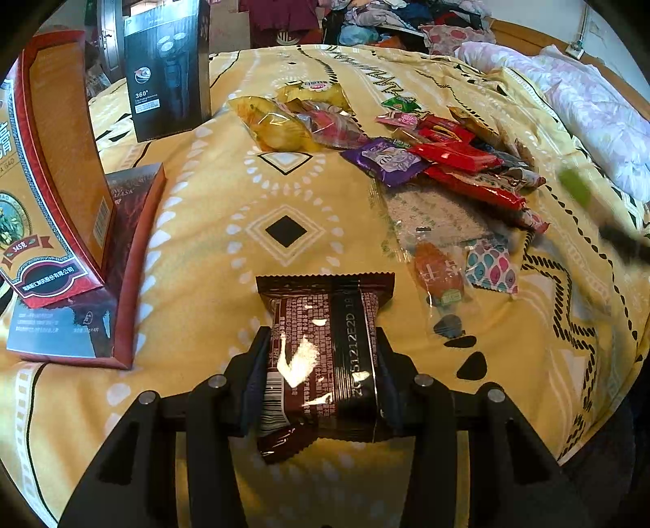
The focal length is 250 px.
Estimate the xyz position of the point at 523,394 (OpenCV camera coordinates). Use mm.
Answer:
(109, 68, 91)

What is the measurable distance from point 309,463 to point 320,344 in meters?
0.053

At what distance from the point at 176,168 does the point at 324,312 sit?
0.194 m

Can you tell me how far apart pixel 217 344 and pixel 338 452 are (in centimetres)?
7.4

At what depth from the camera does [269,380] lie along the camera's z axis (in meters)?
0.089

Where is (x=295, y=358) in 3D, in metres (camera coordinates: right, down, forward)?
(-0.011, 0.034, 0.093)

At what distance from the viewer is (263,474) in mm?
76

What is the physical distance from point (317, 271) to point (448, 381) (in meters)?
0.091

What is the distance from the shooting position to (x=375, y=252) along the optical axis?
15.4 cm

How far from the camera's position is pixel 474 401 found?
0.209 ft

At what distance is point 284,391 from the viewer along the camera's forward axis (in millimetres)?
85

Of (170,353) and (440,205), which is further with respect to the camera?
(440,205)

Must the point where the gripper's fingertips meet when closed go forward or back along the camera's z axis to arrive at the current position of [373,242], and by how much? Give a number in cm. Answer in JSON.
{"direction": "forward", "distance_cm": 2.8}

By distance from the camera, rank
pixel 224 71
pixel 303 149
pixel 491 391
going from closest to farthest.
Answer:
pixel 491 391
pixel 303 149
pixel 224 71

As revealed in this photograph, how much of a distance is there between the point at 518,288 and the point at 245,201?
20.7 centimetres

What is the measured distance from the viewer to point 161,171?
0.568 ft

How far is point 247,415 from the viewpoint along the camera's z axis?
0.220 ft

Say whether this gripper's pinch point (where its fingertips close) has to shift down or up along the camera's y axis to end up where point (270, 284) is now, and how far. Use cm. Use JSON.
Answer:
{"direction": "up", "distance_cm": 2.8}

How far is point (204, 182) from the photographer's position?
0.579 feet

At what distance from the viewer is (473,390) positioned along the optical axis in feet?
0.317

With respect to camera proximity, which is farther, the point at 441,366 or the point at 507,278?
the point at 507,278

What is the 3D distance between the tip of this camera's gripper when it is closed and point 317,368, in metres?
0.041

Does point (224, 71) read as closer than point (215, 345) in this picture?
No

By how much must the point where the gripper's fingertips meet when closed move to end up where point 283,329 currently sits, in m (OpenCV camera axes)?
(-0.017, -0.010, -0.028)

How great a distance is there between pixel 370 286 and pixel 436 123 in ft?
0.969

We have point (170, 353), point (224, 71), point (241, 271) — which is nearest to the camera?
point (170, 353)

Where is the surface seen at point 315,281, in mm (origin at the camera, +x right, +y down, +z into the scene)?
(-4, 5, 115)
